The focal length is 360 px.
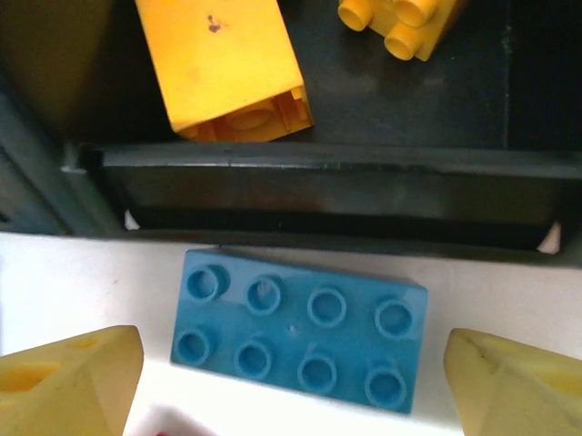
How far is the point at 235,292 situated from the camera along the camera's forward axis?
0.093m

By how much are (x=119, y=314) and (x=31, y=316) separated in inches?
1.34

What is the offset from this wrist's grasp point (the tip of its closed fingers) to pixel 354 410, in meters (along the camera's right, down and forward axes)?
(0.018, 0.023, 0.011)

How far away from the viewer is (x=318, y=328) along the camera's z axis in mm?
89

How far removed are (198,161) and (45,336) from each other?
100 millimetres

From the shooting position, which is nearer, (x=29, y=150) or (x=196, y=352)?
(x=29, y=150)

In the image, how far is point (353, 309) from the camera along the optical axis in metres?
0.088

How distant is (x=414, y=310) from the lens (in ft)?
0.281

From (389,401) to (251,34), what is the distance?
9.1cm

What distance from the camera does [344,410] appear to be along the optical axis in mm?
106

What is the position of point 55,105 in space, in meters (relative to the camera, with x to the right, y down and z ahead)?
(-0.043, -0.021, 0.065)

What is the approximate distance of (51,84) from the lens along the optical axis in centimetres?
6.5

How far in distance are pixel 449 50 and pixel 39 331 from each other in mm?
161

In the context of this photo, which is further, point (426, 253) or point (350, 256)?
point (350, 256)

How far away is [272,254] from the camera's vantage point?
11.1 cm

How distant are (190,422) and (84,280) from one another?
5.9 centimetres

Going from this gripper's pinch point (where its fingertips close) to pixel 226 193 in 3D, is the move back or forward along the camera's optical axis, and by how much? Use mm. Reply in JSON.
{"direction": "back", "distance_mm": 22}

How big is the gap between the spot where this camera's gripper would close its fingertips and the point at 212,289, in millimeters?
26

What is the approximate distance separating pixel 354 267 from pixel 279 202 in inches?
1.77

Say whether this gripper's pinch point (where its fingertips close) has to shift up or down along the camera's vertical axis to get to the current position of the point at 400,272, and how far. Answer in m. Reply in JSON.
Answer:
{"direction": "up", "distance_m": 0.018}

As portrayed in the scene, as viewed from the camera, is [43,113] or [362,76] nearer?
[43,113]

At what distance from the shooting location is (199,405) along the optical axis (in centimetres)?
11.2

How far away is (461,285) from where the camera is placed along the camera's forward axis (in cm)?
10.2

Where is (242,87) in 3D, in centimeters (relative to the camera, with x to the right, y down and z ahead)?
(-1.0, -2.9, 7.9)

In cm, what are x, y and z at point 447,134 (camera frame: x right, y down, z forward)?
(4.6, -2.4, 10.2)
